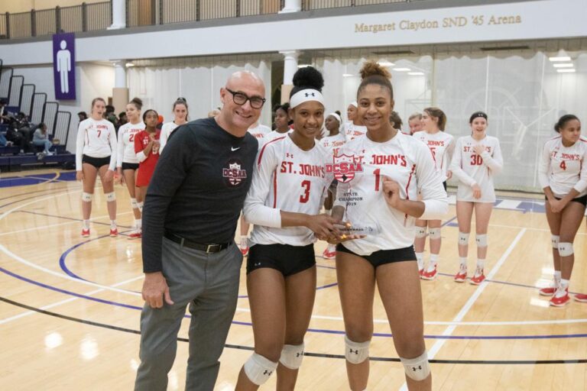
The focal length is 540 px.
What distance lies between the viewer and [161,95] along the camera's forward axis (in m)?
19.1

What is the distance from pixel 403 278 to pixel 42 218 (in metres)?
8.77

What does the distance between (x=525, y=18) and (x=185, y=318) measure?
1099 cm

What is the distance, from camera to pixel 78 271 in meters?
6.46

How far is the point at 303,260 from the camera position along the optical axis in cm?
291

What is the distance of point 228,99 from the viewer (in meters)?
2.65

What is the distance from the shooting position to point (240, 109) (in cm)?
263

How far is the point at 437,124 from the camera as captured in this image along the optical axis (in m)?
6.33

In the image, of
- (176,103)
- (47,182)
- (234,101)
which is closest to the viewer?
(234,101)

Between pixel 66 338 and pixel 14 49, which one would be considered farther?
pixel 14 49

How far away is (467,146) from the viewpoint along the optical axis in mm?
6180

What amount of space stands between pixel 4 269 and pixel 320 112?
527 cm

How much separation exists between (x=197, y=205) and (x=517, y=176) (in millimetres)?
13061

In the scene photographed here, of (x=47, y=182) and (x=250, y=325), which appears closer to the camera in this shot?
(x=250, y=325)

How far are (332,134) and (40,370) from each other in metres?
4.63

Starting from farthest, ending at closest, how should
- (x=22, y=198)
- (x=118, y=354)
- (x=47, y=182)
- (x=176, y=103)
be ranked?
1. (x=47, y=182)
2. (x=22, y=198)
3. (x=176, y=103)
4. (x=118, y=354)

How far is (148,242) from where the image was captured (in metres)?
2.54

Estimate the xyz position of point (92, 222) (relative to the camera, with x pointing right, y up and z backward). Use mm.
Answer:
(-3582, -483, -9516)

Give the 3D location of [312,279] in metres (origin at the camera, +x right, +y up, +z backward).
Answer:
(0.11, -0.46, -2.94)

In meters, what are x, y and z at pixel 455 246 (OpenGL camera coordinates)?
(2.53, -0.79, -8.34)

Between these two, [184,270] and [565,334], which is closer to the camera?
[184,270]

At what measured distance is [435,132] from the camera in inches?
249

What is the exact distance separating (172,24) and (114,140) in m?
10.5
